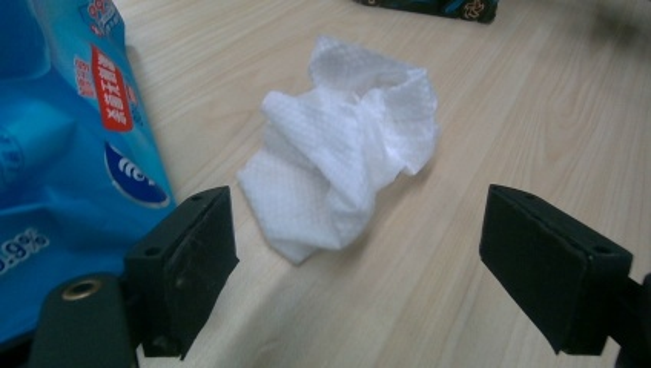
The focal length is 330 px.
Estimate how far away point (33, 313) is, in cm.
9.0
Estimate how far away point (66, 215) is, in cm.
9.0
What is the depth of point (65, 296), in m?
0.060
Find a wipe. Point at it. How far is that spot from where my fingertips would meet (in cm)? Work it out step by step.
Where the fingertips would meet: pixel (354, 206), depth ≈ 11.4 cm
Wipe: pixel (350, 134), depth ≈ 14.2 cm
Ahead = object depth - fingertip depth = 14.2 - 11.4 = 2.8 cm
Right of the fingertips ≈ 0.1 cm
Down from the fingertips ≈ -2.9 cm
Distance = √(ahead² + right² + down²) = √(2.8² + 0.1² + (-2.9)²) = 4.0 cm
